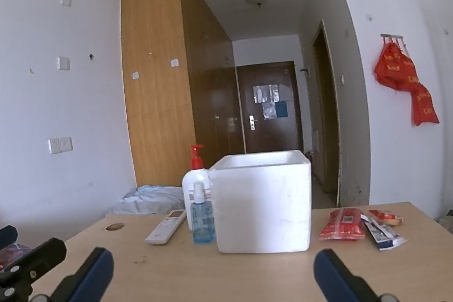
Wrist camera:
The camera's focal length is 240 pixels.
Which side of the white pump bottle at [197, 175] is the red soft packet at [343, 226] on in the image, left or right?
right

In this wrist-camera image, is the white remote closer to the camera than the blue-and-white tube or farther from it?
farther

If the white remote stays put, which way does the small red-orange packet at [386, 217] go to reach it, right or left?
left

